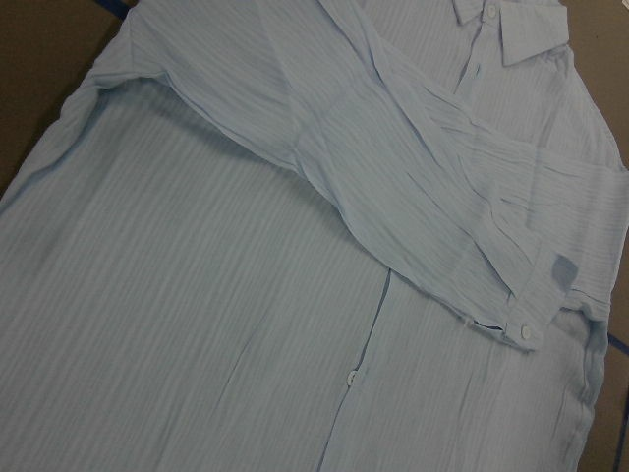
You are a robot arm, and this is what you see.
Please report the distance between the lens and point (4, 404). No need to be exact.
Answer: roughly 23 cm
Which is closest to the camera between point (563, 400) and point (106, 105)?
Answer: point (106, 105)
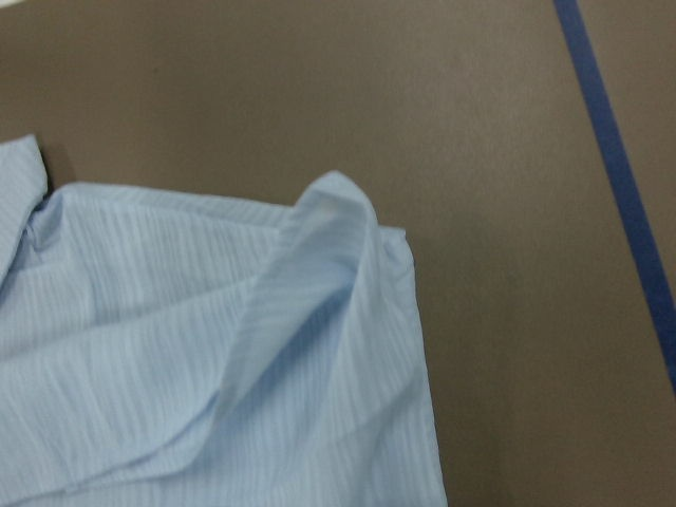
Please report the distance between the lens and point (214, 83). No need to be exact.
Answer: roughly 26 cm
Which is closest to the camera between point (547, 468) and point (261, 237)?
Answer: point (547, 468)
